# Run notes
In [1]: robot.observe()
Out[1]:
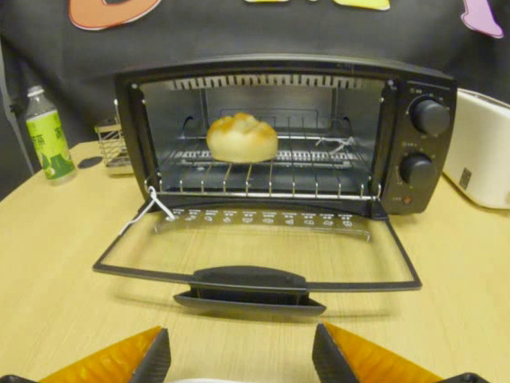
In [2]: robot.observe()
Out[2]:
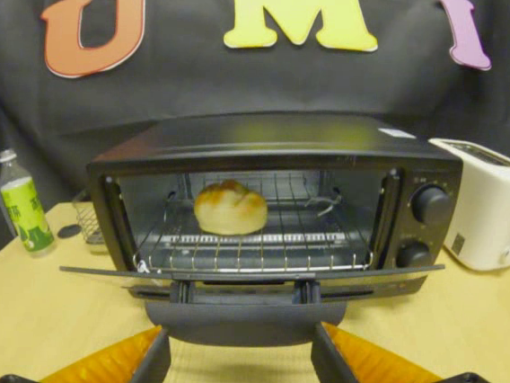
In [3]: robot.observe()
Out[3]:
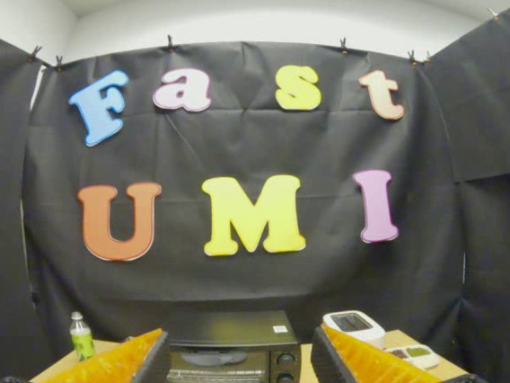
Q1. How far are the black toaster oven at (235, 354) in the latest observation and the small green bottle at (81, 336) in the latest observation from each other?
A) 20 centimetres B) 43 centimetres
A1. B)

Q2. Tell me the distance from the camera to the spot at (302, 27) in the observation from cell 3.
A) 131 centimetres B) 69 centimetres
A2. A)

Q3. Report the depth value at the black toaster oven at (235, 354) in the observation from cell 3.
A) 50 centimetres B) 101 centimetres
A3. A)

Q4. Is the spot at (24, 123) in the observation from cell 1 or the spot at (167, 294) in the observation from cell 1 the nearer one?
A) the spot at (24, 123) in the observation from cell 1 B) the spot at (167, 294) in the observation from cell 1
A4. B)

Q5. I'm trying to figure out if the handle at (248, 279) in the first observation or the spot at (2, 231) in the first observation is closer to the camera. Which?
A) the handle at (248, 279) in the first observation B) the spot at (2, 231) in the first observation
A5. A)

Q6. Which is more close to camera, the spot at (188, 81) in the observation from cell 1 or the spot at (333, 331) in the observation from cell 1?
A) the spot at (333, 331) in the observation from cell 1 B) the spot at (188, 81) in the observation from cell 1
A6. A)

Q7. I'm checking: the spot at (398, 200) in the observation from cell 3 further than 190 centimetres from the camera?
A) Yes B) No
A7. B)

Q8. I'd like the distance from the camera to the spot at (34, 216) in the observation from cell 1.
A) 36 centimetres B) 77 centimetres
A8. A)

